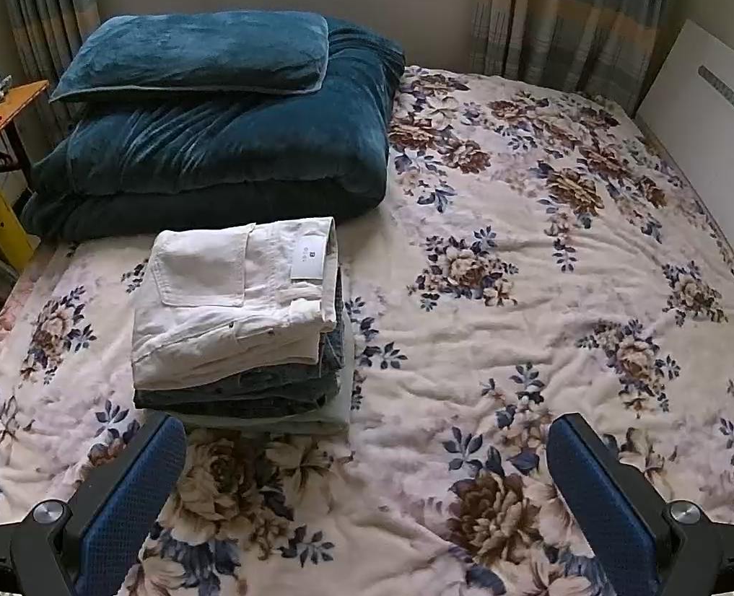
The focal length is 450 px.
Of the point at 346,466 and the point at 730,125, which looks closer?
the point at 346,466

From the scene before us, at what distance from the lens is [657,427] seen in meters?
0.65

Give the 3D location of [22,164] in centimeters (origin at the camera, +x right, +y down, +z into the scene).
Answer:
(-120.9, -45.9, 115.0)

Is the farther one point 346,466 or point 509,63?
point 509,63

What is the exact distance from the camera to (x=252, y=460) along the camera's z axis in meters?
0.61

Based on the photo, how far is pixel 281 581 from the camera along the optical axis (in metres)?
0.50

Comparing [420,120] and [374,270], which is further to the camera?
[420,120]

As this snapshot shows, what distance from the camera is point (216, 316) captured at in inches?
19.95

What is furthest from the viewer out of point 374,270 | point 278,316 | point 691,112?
point 691,112

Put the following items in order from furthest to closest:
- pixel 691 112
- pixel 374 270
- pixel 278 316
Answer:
1. pixel 691 112
2. pixel 374 270
3. pixel 278 316

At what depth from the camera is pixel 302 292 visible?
518 mm

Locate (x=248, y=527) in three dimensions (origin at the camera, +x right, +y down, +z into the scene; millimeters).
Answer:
(-164, 322, 544)

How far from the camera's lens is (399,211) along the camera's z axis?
961mm

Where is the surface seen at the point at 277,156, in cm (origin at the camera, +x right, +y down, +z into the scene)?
(-17.4, -27.5, 81.9)

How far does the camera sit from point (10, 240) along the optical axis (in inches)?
51.14

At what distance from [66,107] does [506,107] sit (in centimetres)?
188.2

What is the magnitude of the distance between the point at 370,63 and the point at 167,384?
95.1 cm

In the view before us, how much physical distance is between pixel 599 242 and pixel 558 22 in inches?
39.59

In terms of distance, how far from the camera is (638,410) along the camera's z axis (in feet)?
2.21

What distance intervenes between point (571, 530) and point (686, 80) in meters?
1.57

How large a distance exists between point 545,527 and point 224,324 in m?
0.53

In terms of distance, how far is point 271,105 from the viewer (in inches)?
34.35

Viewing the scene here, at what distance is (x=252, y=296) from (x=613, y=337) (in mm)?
676
